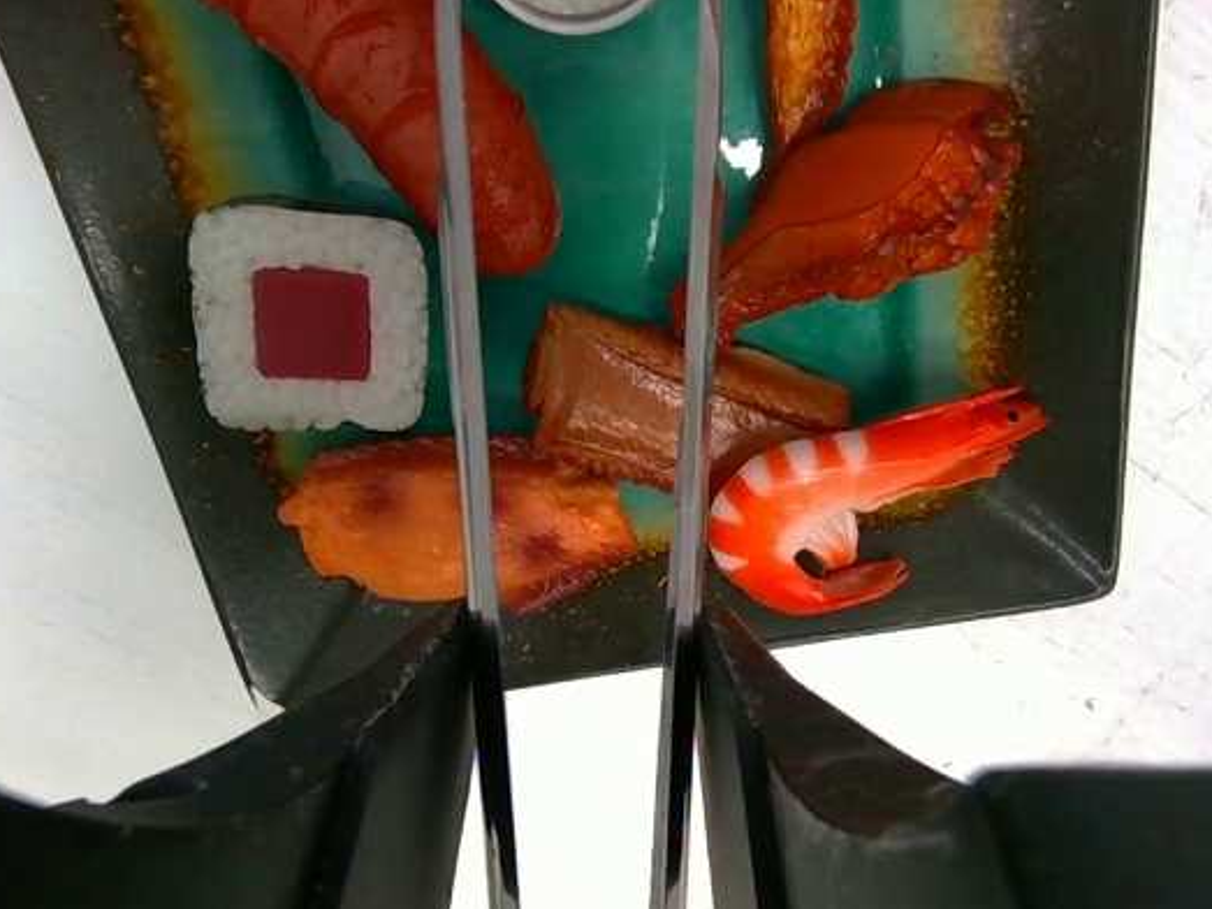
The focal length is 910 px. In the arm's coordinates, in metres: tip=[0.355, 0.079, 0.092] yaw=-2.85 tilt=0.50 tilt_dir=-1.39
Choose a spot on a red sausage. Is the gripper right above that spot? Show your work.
Red sausage: pixel (346, 22)
Going straight down, the gripper lands at: (583, 506)
Error right in the image ~ -0.038 m
Error up in the image ~ 0.092 m
Image right, in the arm's axes = (cos(yaw), sin(yaw)) = (cos(-2.85), sin(-2.85)) = (-0.958, -0.287)
Image up, in the arm's axes = (-sin(yaw), cos(yaw)) = (0.287, -0.958)
Move = error right * image right + error up * image up = -0.038 * (-0.958, -0.287) + 0.092 * (0.287, -0.958) = (0.063, -0.077) m
Target = tip + move = (0.355, 0.079) + (0.063, -0.077) = (0.418, 0.002) m
Length of the move = sqrt(0.063**2 + (-0.077)**2) = 0.099 m
Lined up (within 0.02 m)? 0.099 >= 0.02, so no
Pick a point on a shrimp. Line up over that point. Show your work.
Shrimp: pixel (793, 502)
Going straight down, the gripper lands at: (583, 506)
Error right in the image ~ 0.043 m
Error up in the image ~ 0.005 m
Image right, in the arm's axes = (cos(yaw), sin(yaw)) = (cos(-2.85), sin(-2.85)) = (-0.958, -0.287)
Image up, in the arm's axes = (-sin(yaw), cos(yaw)) = (0.287, -0.958)
Move = error right * image right + error up * image up = 0.043 * (-0.958, -0.287) + 0.005 * (0.287, -0.958) = (-0.040, -0.017) m
Target = tip + move = (0.355, 0.079) + (-0.040, -0.017) = (0.315, 0.062) m
Length of the move = sqrt((-0.040)**2 + (-0.017)**2) = 0.043 m
Lined up before the move (within 0.02 m)? 0.043 >= 0.02, so no
